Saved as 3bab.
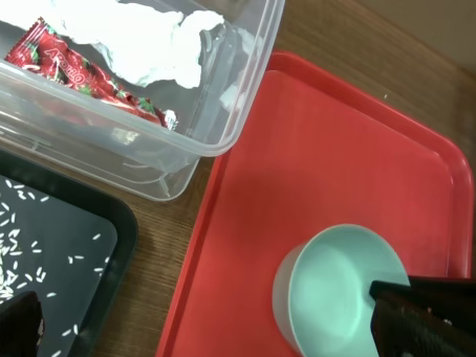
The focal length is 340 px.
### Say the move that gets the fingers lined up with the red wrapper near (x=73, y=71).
The move is 10.6 centimeters left and 3.9 centimeters up.

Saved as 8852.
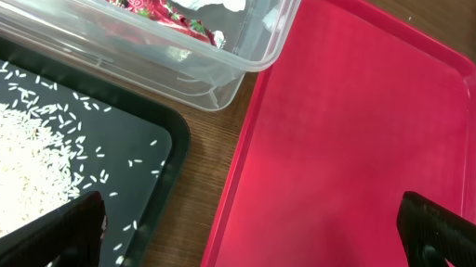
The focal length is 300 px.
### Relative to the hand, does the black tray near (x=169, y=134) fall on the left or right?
The answer is left.

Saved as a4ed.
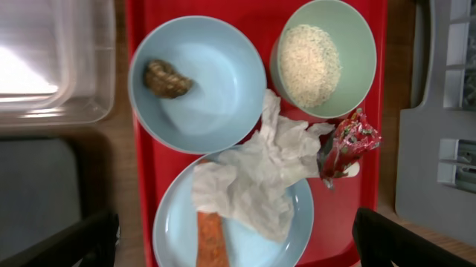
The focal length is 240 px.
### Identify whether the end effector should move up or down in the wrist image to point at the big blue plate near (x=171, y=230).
Move the hand down.

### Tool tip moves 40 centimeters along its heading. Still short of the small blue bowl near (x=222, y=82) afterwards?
No

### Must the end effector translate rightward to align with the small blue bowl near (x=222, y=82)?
No

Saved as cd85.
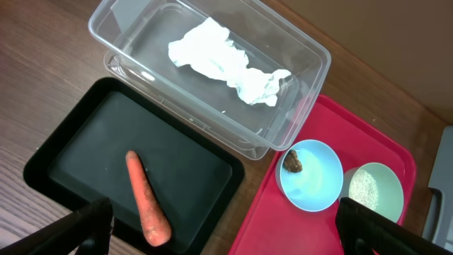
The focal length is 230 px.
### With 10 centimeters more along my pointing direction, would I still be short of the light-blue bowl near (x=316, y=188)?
Yes

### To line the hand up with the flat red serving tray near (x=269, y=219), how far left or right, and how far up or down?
Go 7.5 centimeters right and 25.3 centimeters down.

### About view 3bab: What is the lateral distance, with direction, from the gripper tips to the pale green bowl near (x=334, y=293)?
Looks like 11.1 centimeters right.

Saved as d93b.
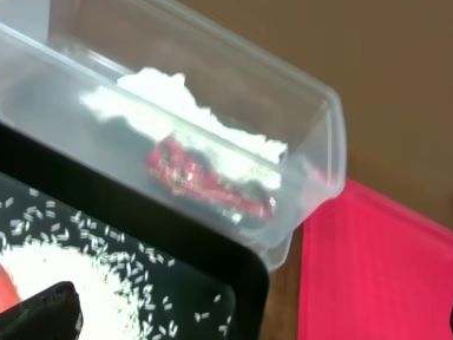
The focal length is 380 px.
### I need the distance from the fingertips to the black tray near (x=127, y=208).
The gap is 22.6 centimeters.

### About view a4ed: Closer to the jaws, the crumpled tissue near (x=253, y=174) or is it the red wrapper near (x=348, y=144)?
Looks like the crumpled tissue.

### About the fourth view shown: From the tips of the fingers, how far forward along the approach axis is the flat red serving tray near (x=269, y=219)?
22.3 centimeters or so.

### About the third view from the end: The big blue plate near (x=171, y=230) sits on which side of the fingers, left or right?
The big blue plate near (x=171, y=230)? left.

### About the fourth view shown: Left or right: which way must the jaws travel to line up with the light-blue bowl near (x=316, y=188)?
From what I can see, right.

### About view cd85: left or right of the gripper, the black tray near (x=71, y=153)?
I'd say left.

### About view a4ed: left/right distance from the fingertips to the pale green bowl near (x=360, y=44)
It's 13.7 centimeters right.

